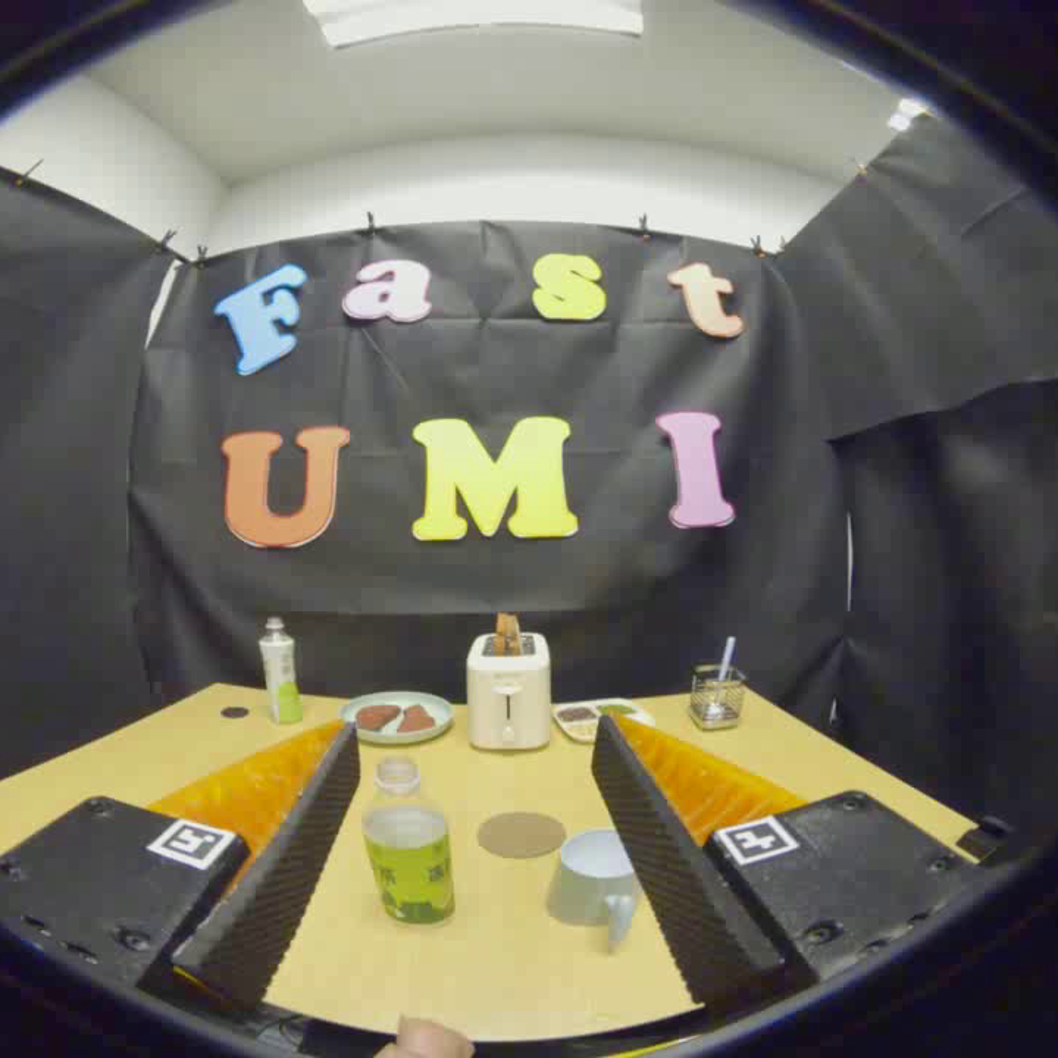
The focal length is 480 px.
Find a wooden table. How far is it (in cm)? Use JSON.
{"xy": [144, 757], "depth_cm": 46.9}
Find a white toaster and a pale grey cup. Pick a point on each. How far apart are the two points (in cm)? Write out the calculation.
White toaster: pixel (507, 689), depth: about 65.9 cm
Pale grey cup: pixel (597, 882), depth: about 24.6 cm
Gap across the image: about 5.8 cm
Depth gap = 65.9 - 24.6 = 41.3 cm
Total distance = sqrt(gap across the image^2 + depth gap^2) = sqrt(5.8^2 + 41.3^2) = 41.7 cm
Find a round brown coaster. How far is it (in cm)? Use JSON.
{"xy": [522, 835], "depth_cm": 41.0}
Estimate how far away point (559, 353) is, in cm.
104.2
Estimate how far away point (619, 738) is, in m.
0.125
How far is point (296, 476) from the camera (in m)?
1.014
